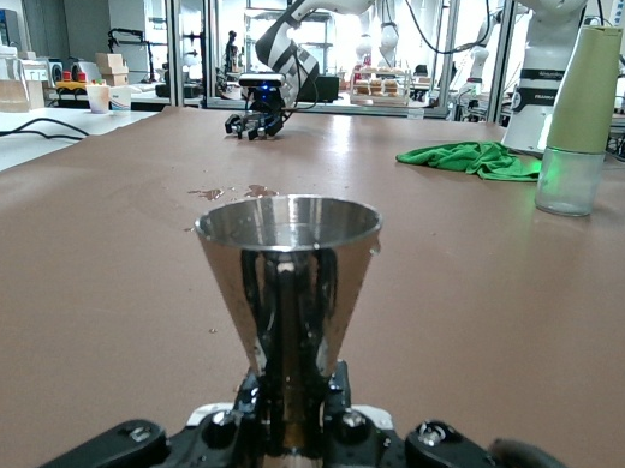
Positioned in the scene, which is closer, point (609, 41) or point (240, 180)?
point (609, 41)

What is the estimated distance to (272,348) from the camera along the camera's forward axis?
4.42 inches

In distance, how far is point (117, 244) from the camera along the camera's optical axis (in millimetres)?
443

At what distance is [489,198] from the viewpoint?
66.5 centimetres

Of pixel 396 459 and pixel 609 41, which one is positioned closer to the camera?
pixel 396 459

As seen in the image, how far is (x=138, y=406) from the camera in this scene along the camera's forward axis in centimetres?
23.9

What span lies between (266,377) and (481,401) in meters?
0.18

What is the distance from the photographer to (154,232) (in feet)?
1.57

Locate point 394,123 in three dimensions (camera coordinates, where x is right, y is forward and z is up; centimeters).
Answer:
(27.8, 156.0, 37.6)

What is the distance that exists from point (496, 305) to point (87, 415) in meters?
0.28

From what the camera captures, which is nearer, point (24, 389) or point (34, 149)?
point (24, 389)

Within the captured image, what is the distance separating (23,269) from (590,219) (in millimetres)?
628

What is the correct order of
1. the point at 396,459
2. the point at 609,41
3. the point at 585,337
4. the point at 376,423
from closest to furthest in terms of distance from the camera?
1. the point at 396,459
2. the point at 376,423
3. the point at 585,337
4. the point at 609,41

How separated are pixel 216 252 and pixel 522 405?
0.711ft

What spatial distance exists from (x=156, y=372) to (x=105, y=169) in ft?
1.82

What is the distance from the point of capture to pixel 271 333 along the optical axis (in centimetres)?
10.9

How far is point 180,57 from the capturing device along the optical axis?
64.96 inches

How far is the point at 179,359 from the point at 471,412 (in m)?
0.17

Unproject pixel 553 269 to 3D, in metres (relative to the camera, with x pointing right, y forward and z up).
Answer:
(0.225, 0.427, -0.033)

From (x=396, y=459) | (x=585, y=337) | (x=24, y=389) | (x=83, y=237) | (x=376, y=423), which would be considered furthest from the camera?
(x=83, y=237)

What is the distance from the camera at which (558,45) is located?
980 millimetres

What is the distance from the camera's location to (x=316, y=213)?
0.445ft

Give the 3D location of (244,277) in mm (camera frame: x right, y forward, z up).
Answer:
(-15, 103, -10)
